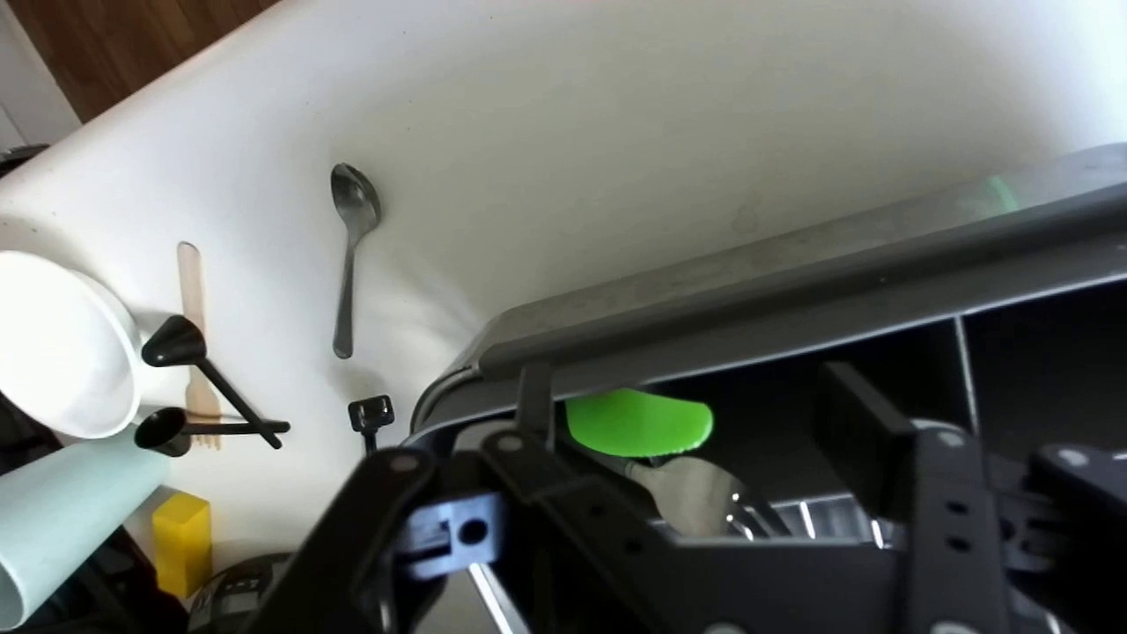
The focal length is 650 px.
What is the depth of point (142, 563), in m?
0.547
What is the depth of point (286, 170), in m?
0.372
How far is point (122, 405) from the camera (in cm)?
44.5
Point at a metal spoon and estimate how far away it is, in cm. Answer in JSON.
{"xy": [354, 192], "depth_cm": 35.6}
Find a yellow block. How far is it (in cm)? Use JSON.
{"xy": [181, 518], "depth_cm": 48.7}
